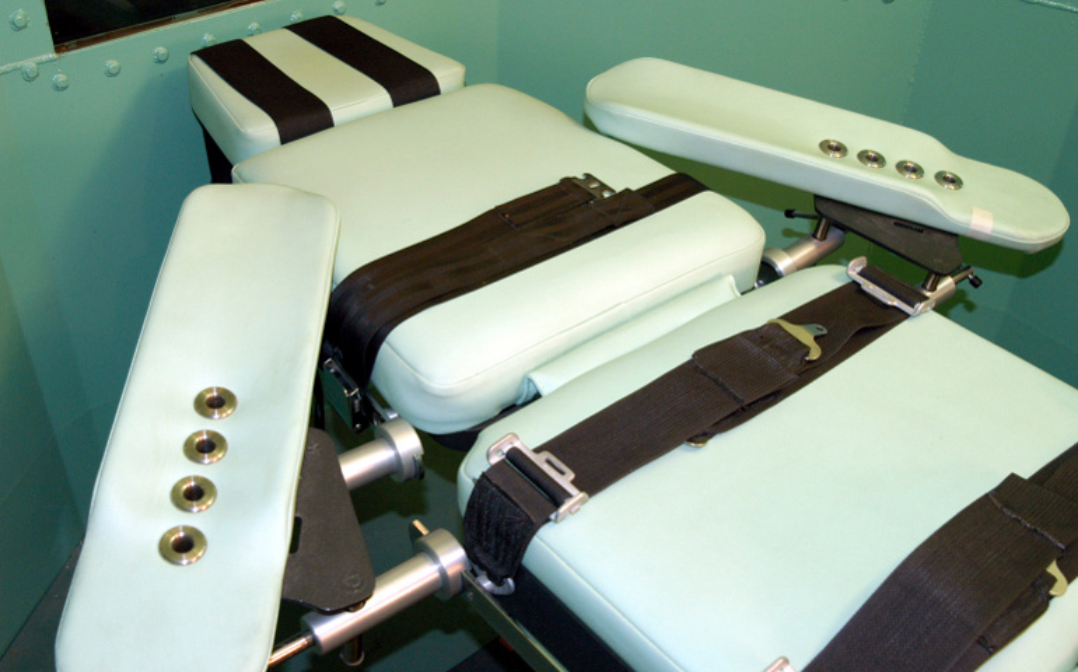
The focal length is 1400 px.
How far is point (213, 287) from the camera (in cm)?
133.9
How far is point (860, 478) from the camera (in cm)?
131.5
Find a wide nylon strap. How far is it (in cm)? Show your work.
Position in the image: (667, 419)
Opposite edges: (465, 536), (872, 301)
Size in the image = √((872 − 465)² + (536 − 301)²) = 470 px
Actual size ≈ 45.2 cm
Depth = focal length × actual size / size in the image = 1400 × 45.2 / 470 = 134.6 cm
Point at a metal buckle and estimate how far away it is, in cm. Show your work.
Position in the image: (546, 468)
Opposite edges: (501, 438), (583, 504)
Size in the image = √((583 − 501)² + (504 − 438)²) = 105 px
Actual size ≈ 9.7 cm
Depth = focal length × actual size / size in the image = 1400 × 9.7 / 105 = 129.3 cm
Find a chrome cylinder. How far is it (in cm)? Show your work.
Position in the image: (396, 591)
Opposite edges: (314, 643), (464, 549)
Size in the image = √((464 − 314)² + (643 − 549)²) = 177 px
Actual size ≈ 16.3 cm
Depth = focal length × actual size / size in the image = 1400 × 16.3 / 177 = 128.9 cm
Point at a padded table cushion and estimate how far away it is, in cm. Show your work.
Position in the image: (468, 182)
Opposite edges: (233, 174), (745, 287)
Size in the image = √((745 − 233)² + (287 − 174)²) = 524 px
Actual size ≈ 58.5 cm
Depth = focal length × actual size / size in the image = 1400 × 58.5 / 524 = 156.3 cm
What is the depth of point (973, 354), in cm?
145.9
